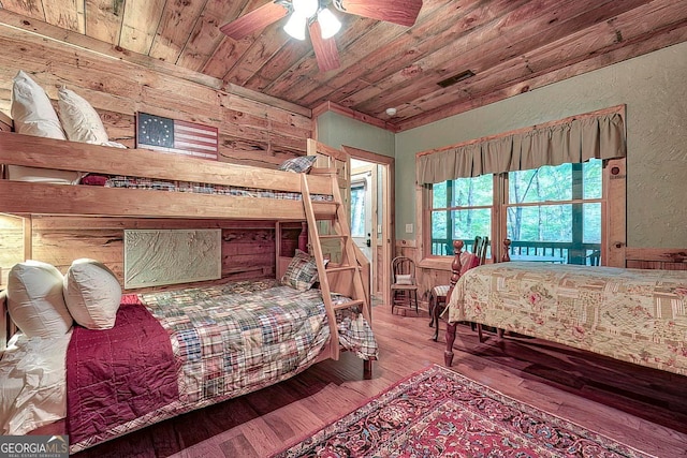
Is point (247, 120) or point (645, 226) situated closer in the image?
point (645, 226)

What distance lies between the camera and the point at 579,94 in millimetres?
2820

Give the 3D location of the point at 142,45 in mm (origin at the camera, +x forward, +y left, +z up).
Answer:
(2574, 1733, 1581)

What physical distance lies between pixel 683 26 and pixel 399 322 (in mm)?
3459

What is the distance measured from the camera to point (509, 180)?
3391 mm

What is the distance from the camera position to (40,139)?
4.54ft

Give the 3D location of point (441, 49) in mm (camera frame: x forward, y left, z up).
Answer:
(2570, -844, 1541)

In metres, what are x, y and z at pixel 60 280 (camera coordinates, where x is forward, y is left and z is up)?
(1.69, 1.60, -0.29)

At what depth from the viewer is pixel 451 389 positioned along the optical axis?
2.01 metres

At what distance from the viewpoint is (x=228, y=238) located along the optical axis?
3.12 metres

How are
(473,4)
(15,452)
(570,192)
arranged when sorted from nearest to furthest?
(15,452), (473,4), (570,192)

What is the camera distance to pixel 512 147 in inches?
127

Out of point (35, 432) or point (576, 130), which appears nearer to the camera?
point (35, 432)

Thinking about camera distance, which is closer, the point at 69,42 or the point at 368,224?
the point at 69,42

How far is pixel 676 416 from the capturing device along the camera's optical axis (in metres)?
1.74

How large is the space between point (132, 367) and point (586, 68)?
4096 millimetres

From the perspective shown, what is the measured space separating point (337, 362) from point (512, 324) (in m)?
1.37

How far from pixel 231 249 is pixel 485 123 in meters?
3.18

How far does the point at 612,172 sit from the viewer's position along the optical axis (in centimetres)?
268

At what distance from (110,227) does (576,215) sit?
4.27 metres

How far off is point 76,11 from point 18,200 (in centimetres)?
174

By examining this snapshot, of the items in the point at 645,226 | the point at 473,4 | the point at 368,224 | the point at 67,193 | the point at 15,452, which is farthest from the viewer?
the point at 368,224

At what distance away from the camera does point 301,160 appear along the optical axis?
2.40 m
